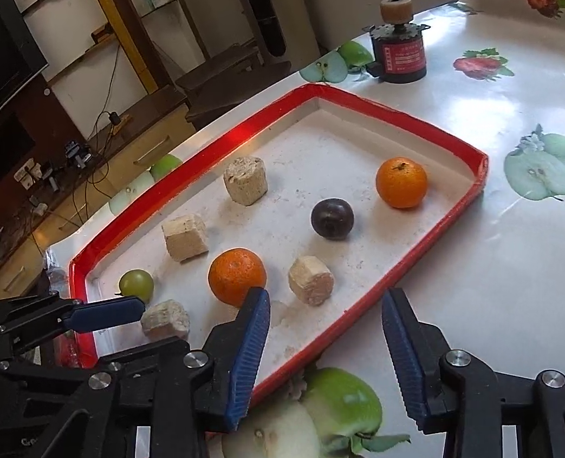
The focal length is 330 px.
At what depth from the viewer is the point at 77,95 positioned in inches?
63.84

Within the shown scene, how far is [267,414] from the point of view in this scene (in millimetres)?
167

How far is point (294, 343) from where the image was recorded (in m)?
0.19

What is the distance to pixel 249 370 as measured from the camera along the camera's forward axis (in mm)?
91

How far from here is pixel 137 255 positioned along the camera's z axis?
0.28 m

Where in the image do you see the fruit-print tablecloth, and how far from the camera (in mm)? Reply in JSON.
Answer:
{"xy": [532, 271], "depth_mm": 157}

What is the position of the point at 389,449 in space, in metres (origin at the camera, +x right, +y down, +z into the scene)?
(0.049, 0.111, 0.134)

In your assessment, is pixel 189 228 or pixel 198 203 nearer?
pixel 189 228

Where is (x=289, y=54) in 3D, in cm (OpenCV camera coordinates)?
(2.0, -104.3, 180.5)

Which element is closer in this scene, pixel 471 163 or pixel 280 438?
pixel 280 438

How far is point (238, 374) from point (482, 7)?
0.60 metres

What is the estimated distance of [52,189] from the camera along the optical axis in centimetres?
154.4

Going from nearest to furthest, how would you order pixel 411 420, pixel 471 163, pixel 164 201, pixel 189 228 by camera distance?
pixel 411 420 → pixel 471 163 → pixel 189 228 → pixel 164 201

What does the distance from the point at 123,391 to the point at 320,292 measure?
0.441 ft

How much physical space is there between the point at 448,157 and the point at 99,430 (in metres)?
0.25

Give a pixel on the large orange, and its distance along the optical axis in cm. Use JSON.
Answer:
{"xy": [238, 276], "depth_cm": 19.5}

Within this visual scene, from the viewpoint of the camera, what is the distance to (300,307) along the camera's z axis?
201 millimetres

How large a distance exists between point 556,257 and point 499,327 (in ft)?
0.20

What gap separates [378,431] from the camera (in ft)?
0.46
